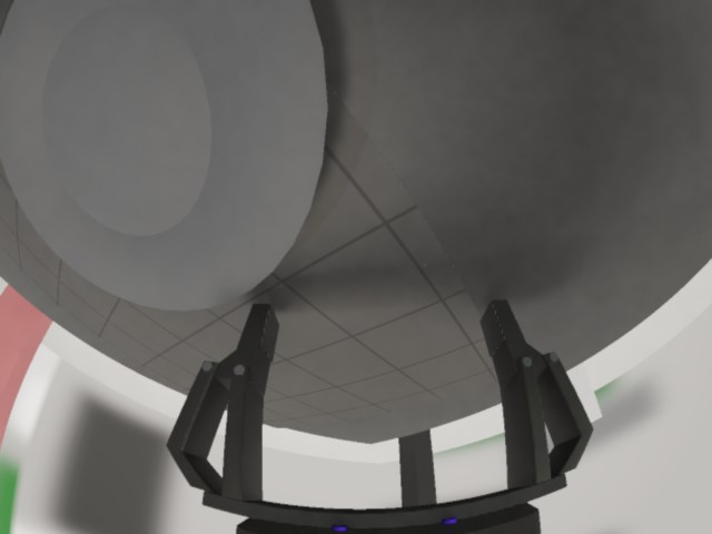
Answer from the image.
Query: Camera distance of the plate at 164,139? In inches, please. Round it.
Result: 3in
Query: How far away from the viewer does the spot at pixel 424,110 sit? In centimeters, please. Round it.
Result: 7cm
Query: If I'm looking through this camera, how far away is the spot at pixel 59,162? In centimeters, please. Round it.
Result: 7cm
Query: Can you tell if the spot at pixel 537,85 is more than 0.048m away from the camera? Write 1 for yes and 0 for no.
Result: 1
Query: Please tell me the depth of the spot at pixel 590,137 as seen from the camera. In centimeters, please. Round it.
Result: 7cm
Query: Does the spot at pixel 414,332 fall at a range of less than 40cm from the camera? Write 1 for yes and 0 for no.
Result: 1
